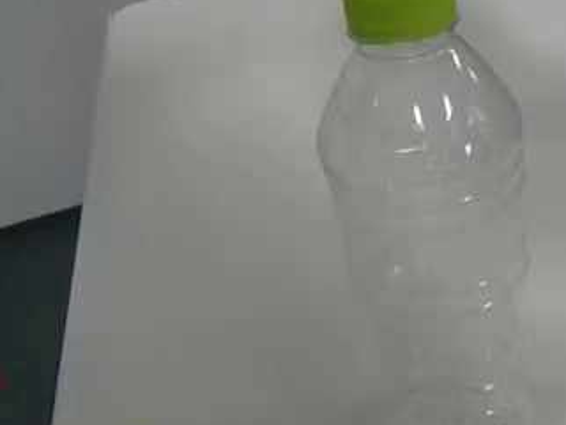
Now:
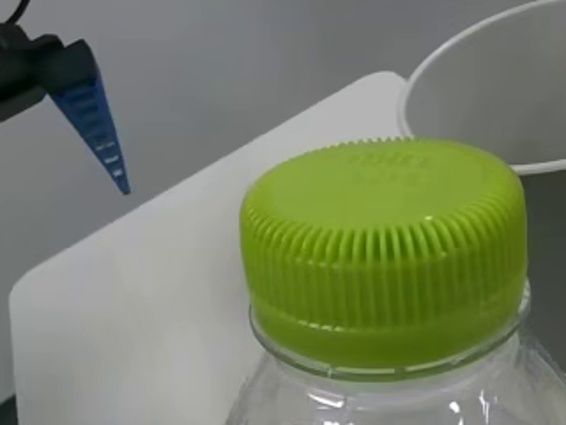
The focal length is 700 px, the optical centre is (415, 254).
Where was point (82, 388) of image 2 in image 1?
[174, 81]
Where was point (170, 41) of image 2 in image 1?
out of view
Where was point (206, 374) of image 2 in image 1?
[315, 86]
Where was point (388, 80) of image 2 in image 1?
out of view
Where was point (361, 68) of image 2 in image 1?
out of view
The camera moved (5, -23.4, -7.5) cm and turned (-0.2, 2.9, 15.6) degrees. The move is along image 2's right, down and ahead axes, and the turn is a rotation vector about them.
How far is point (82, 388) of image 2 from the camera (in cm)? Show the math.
Match in image 1: (174, 81)
Lens distortion: small
Corrected for the turn = (174, 81) rotated by (0.2, -2.9, -15.6) degrees = (95, 152)
Parallax in y = 152 − 388 = -236 px
Pixels from centre = 152 − 254 = -102 px
Depth = (focal length × move down − pixels from centre × move ahead) / parallax = (700 × (-23.4) − (-102) × (-7.5)) / (-236) = (-16380 − 765) / (-236) = -17145 / (-236) = 72.6 cm
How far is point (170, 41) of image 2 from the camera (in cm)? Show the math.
Match in image 1: out of view, so can't triangulate
Depth ≈ 166.6 cm
